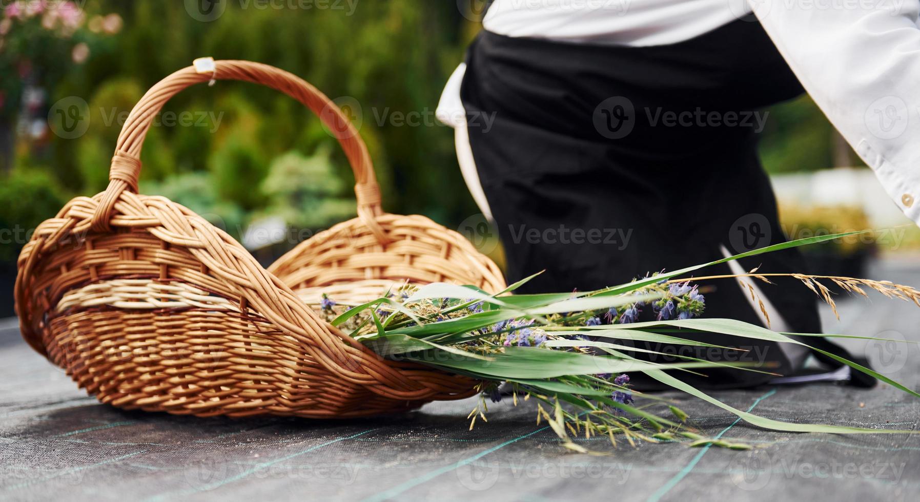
Straight-line distance, the woven wicker basket with handle at (218,299) to the dark trousers at (637,173): 51.1 centimetres.
In this image, the depth of the dark trousers at (637,173) is roughly 114.1 centimetres.
From the viewpoint of this photo, the woven wicker basket with handle at (218,299) is 89.2 centimetres away.
The distance between the camera and the spot at pixel (873,58) comes out to 86.0 centimetres.
